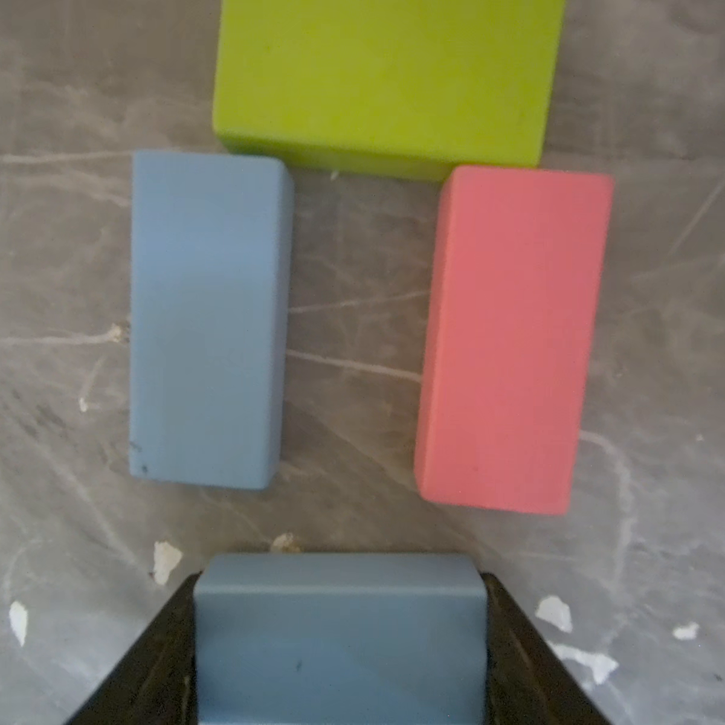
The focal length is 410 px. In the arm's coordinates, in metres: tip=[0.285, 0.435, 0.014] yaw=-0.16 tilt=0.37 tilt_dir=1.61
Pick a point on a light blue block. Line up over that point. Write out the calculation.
Light blue block: pixel (338, 639)
Going straight down, the gripper lands at: (335, 598)
Error right in the picture ~ 0.001 m
Error up in the picture ~ 0.003 m
Picture right, in the arm's axes = (cos(yaw), sin(yaw)) = (cos(-0.16), sin(-0.16)) = (0.987, -0.159)
Picture up, in the arm's axes = (-sin(yaw), cos(yaw)) = (0.159, 0.987)
Move = error right * picture right + error up * picture up = 0.001 * (0.987, -0.159) + 0.003 * (0.159, 0.987) = (0.001, 0.003) m
Target = tip + move = (0.285, 0.435) + (0.001, 0.003) = (0.286, 0.438) m
Distance to move = sqrt(0.001**2 + 0.003**2) = 0.003 m
Lined up before the move (within 0.02 m)? 0.003 < 0.02, so yes
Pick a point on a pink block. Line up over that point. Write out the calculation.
Pink block: pixel (516, 340)
Going straight down, the gripper lands at: (335, 598)
Error right in the picture ~ 0.033 m
Error up in the picture ~ 0.056 m
Picture right, in the arm's axes = (cos(yaw), sin(yaw)) = (cos(-0.16), sin(-0.16)) = (0.987, -0.159)
Picture up, in the arm's axes = (-sin(yaw), cos(yaw)) = (0.159, 0.987)
Move = error right * picture right + error up * picture up = 0.033 * (0.987, -0.159) + 0.056 * (0.159, 0.987) = (0.041, 0.050) m
Target = tip + move = (0.285, 0.435) + (0.041, 0.050) = (0.326, 0.485) m
Distance to move = sqrt(0.041**2 + 0.050**2) = 0.065 m
Lined up before the move (within 0.02 m)? 0.065 >= 0.02, so no
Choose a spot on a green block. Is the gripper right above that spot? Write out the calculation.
Green block: pixel (387, 83)
Going straight down, the gripper lands at: (335, 598)
Error right in the picture ~ 0.010 m
Error up in the picture ~ 0.098 m
Picture right, in the arm's axes = (cos(yaw), sin(yaw)) = (cos(-0.16), sin(-0.16)) = (0.987, -0.159)
Picture up, in the arm's axes = (-sin(yaw), cos(yaw)) = (0.159, 0.987)
Move = error right * picture right + error up * picture up = 0.010 * (0.987, -0.159) + 0.098 * (0.159, 0.987) = (0.025, 0.095) m
Target = tip + move = (0.285, 0.435) + (0.025, 0.095) = (0.310, 0.530) m
Distance to move = sqrt(0.025**2 + 0.095**2) = 0.098 m
Lined up (within 0.02 m)? 0.098 >= 0.02, so no
